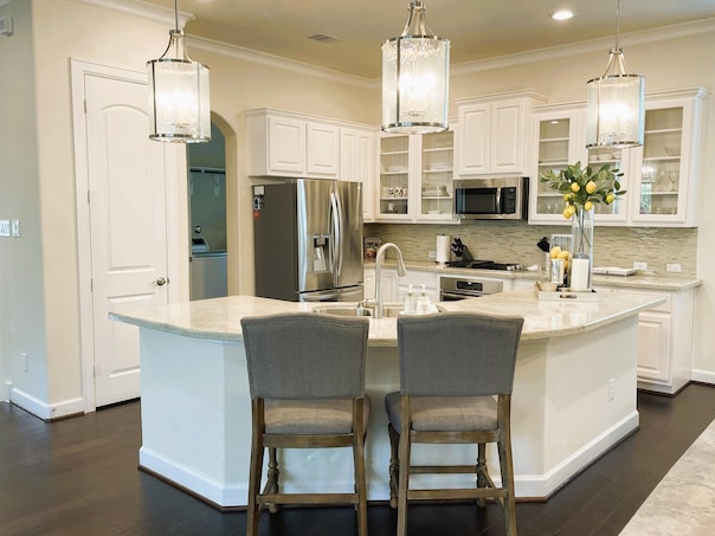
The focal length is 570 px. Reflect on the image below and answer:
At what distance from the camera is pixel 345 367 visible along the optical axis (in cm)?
215

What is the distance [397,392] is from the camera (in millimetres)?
2611

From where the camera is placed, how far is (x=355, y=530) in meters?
2.53

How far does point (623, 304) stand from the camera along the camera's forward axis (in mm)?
3248

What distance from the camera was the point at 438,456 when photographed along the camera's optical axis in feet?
9.07

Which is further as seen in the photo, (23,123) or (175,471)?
(23,123)

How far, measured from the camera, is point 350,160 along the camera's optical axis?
19.7 ft

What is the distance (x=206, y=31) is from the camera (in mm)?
4773

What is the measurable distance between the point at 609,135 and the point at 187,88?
2.05m

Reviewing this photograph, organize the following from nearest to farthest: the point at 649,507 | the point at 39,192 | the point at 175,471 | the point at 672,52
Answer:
the point at 649,507 < the point at 175,471 < the point at 39,192 < the point at 672,52

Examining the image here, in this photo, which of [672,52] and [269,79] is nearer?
[672,52]

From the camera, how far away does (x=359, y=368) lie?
2163 millimetres

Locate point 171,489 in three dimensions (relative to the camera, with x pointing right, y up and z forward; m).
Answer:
(-0.94, -1.11, 2.89)

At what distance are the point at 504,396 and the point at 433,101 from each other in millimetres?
1213

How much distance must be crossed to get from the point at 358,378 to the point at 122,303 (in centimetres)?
263

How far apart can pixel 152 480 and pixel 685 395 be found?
3851 mm

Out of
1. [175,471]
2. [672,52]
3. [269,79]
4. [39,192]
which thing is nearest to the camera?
[175,471]

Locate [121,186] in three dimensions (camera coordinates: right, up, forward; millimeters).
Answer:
(-1700, 588, 4121)

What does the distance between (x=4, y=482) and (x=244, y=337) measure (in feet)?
6.04

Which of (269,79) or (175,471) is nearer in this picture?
(175,471)

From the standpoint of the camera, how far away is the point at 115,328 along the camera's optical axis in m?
4.14

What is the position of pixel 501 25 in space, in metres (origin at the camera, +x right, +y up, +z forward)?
(1.16, 1.96, 4.58)

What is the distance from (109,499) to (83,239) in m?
1.87
